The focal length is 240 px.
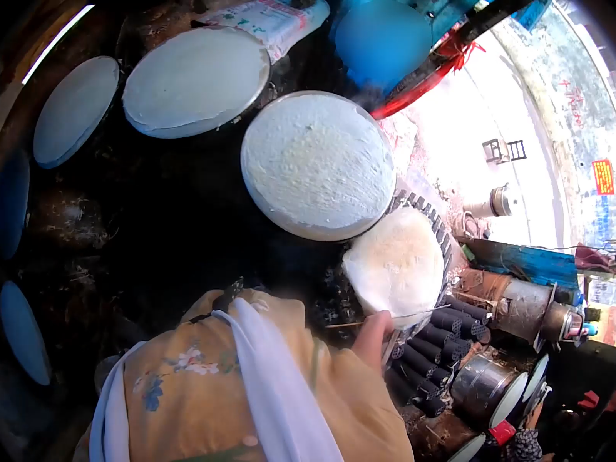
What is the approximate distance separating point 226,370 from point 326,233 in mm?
365

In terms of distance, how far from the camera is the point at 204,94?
1.389ft

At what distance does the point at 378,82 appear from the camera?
955mm

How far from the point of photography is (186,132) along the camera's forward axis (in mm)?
426

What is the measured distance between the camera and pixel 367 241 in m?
0.622

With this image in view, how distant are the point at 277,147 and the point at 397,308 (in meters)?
0.574

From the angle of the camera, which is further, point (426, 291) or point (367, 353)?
point (426, 291)

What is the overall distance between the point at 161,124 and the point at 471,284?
1801 millimetres

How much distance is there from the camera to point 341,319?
2.200 ft

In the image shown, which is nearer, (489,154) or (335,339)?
(335,339)

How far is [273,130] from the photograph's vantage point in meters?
0.491

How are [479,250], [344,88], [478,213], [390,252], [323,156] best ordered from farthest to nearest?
[478,213] > [479,250] > [344,88] > [390,252] > [323,156]

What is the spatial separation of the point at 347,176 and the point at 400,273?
0.355 meters

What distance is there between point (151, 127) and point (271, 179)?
30.5 centimetres

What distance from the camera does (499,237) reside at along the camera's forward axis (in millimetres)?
1926

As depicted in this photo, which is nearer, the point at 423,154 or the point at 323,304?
the point at 323,304

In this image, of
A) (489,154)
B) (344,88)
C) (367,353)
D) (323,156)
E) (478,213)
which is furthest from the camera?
(489,154)

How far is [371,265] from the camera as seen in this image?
64.4cm

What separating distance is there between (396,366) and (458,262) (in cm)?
90.4

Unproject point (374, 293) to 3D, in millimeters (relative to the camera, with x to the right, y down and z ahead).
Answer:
(193, 178, 651)

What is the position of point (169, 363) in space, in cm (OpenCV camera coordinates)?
(-15.0, 14.1, 19.5)

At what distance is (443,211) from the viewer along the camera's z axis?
1.758 meters

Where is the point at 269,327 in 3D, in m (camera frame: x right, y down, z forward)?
(-0.050, 0.124, 0.286)
